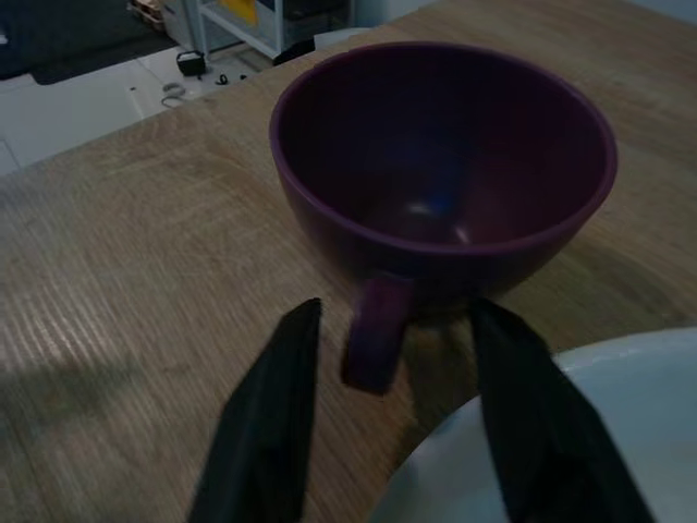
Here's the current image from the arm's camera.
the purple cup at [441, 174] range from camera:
17.8 cm
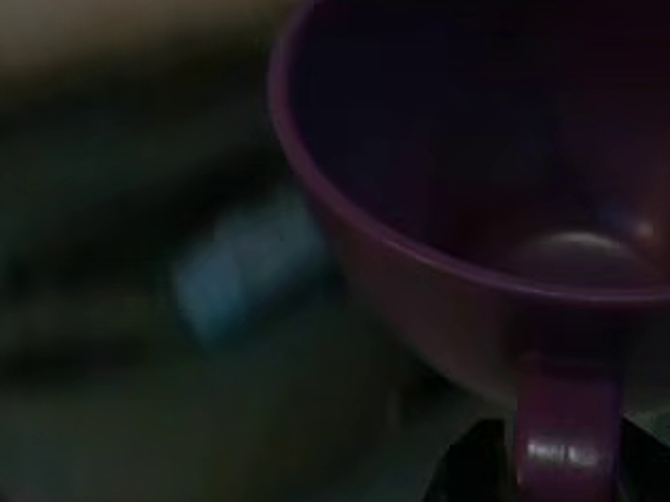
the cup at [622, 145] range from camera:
16.4 cm
